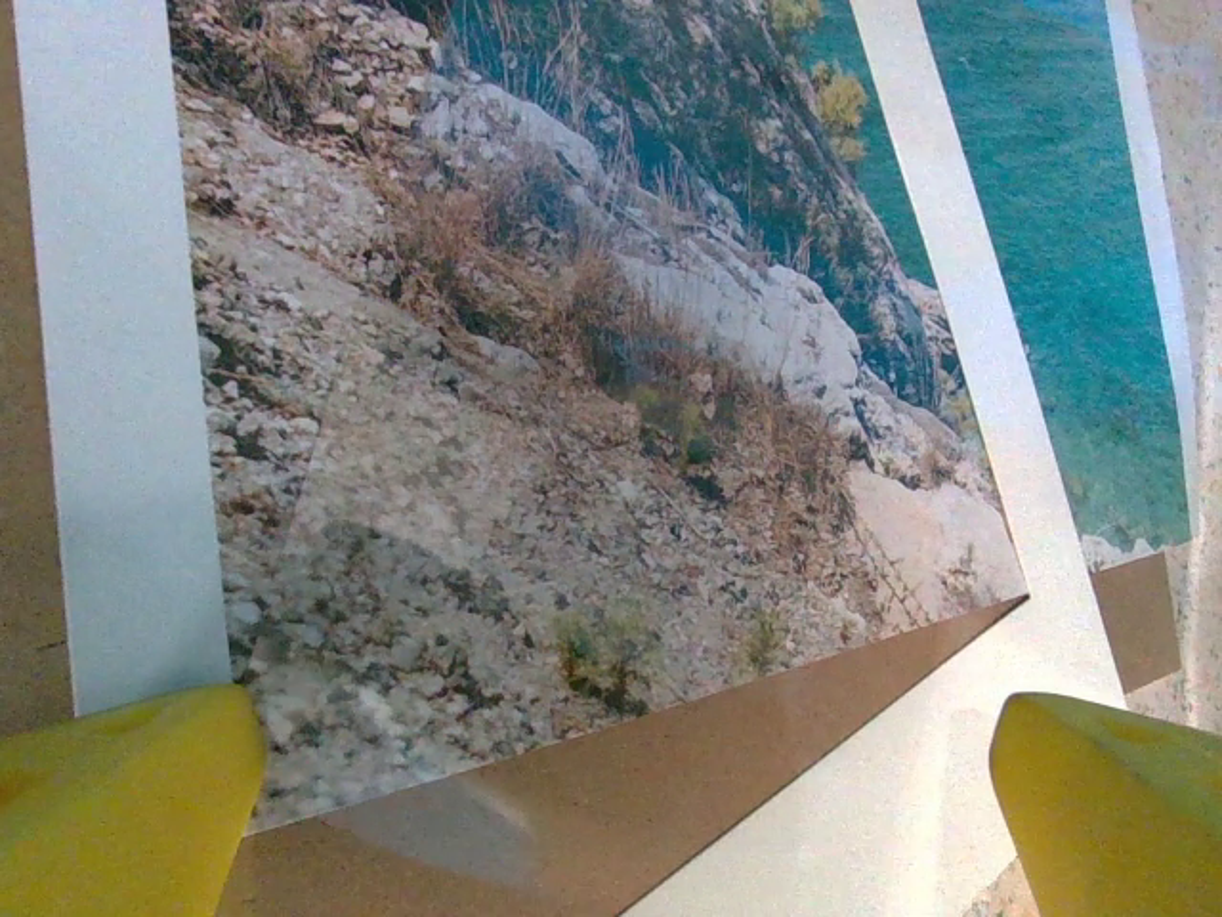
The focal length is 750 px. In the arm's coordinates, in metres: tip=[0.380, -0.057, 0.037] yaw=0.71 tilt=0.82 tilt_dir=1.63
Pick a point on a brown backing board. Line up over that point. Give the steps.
Brown backing board: at (631, 784)
Where the gripper would land: (533, 699)
Offset right in the image ~ 0.019 m
Offset up in the image ~ -0.015 m
Image right, in the arm's axes = (cos(yaw), sin(yaw)) = (cos(0.71), sin(0.71)) = (0.758, 0.652)
Image up, in the arm's axes = (-sin(yaw), cos(yaw)) = (-0.652, 0.758)
Move = offset right * image right + offset up * image up = 0.019 * (0.758, 0.652) + (-0.015) * (-0.652, 0.758) = (0.024, 0.001) m
Goal = tip + move = (0.380, -0.057) + (0.024, 0.001) = (0.404, -0.056) m
Distance to move = sqrt(0.024**2 + 0.001**2) = 0.024 m
Lined up before the move (within 0.02 m)? 0.024 >= 0.02, so no
